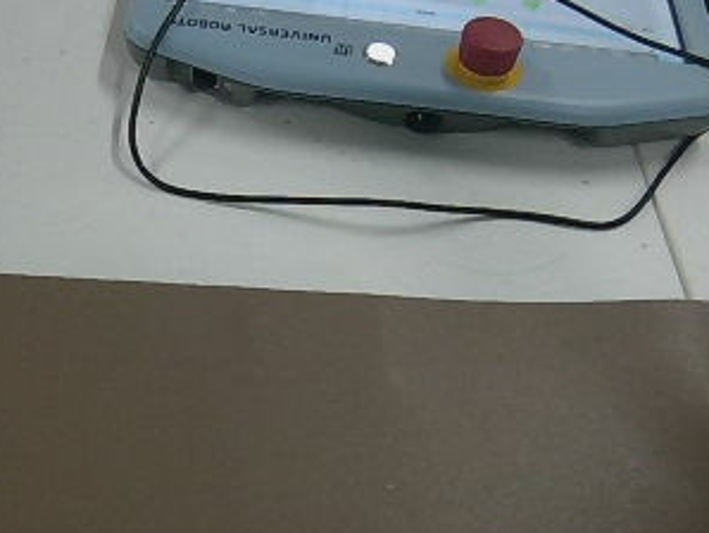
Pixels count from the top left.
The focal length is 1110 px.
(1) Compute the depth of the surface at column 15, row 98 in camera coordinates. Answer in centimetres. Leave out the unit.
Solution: 53.4
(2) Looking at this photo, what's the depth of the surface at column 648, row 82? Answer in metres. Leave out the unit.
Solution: 0.564
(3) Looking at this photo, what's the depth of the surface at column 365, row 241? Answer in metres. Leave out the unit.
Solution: 0.502
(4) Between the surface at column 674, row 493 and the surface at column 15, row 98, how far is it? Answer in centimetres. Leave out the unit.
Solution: 37.2
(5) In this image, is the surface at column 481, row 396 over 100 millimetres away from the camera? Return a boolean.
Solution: True
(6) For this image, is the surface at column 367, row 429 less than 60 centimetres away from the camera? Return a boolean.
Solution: True
